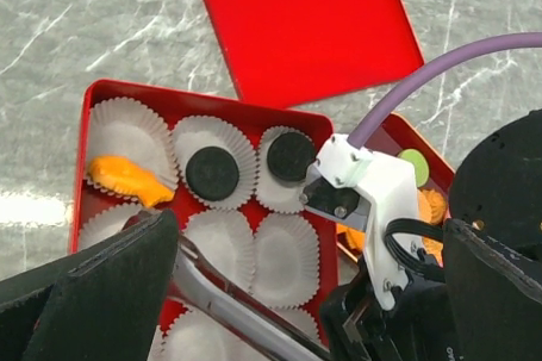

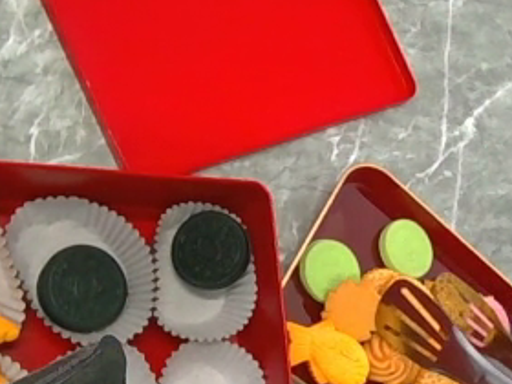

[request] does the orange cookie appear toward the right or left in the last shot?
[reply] Right.
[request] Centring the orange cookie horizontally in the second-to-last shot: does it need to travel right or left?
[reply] Right.
